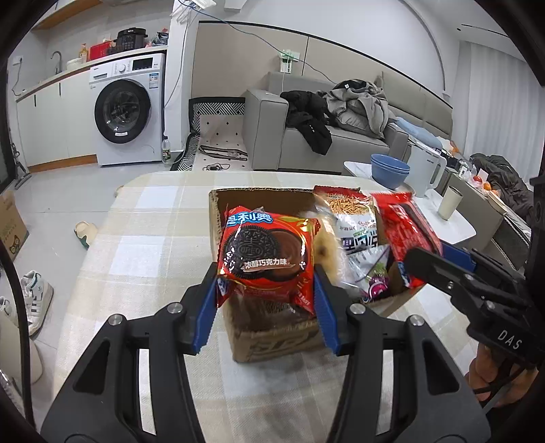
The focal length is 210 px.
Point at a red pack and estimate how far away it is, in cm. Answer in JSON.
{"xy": [265, 260], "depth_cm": 10.6}
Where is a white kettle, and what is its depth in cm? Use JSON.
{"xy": [424, 160], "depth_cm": 77.9}
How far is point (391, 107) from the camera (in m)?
2.091
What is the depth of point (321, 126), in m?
1.462
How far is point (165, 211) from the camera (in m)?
0.373
